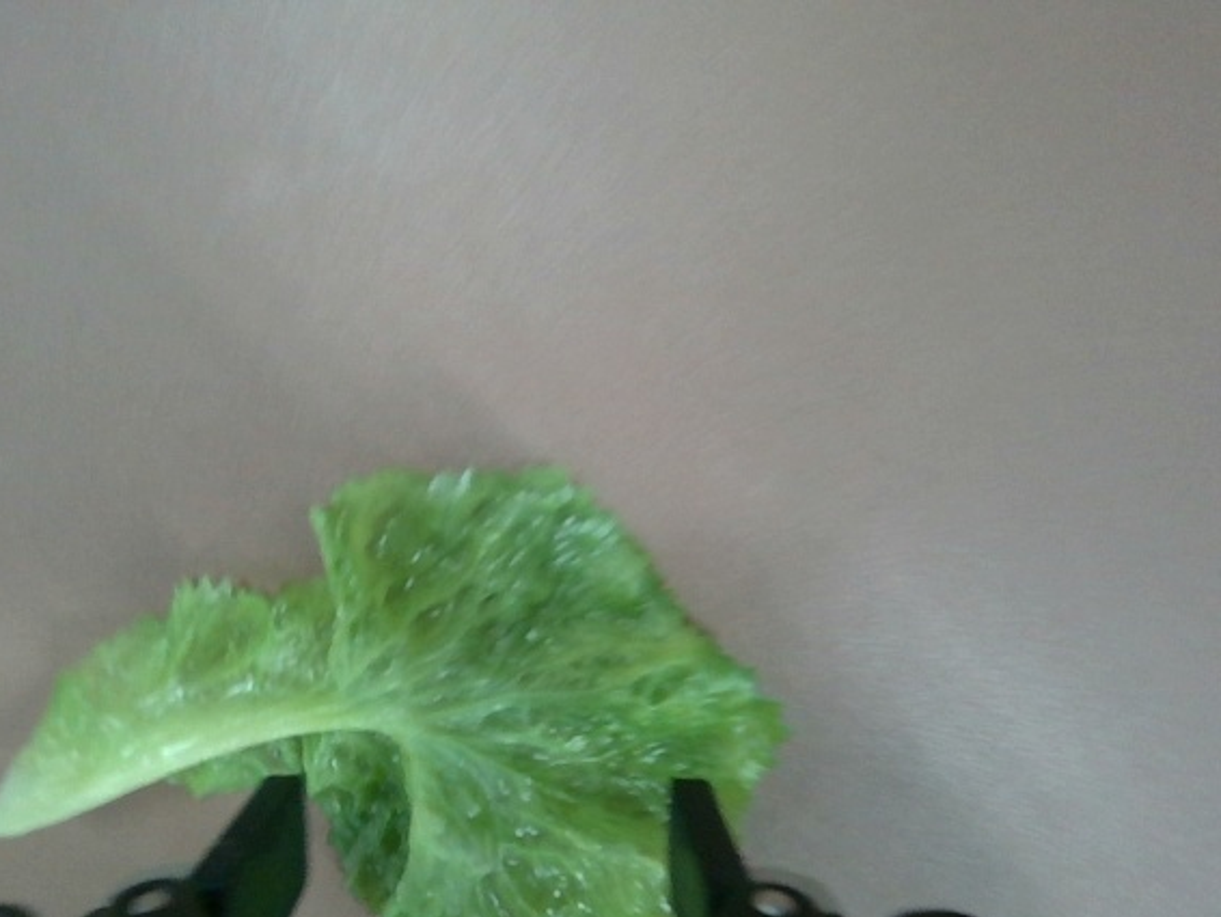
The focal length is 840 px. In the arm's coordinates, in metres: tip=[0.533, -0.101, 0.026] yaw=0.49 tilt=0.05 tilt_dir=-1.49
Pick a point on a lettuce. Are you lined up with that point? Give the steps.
Lettuce: at (490, 691)
Where the gripper would land: (491, 803)
Gap right in the image ≈ 0.000 m
Gap up in the image ≈ 0.024 m
Image right, in the arm's axes = (cos(yaw), sin(yaw)) = (cos(0.49), sin(0.49)) = (0.882, 0.471)
Image up, in the arm's axes = (-sin(yaw), cos(yaw)) = (-0.471, 0.882)
Move = gap right · image right + gap up · image up = 0.000 · (0.882, 0.471) + 0.024 · (-0.471, 0.882) = (-0.011, 0.021) m
New position = tip + move = (0.533, -0.101) + (-0.011, 0.021) = (0.522, -0.080) m
Length of the move = √((-0.011)² + 0.021²) = 0.024 m
Lined up (within 0.02 m)? 0.024 ≥ 0.02, so no
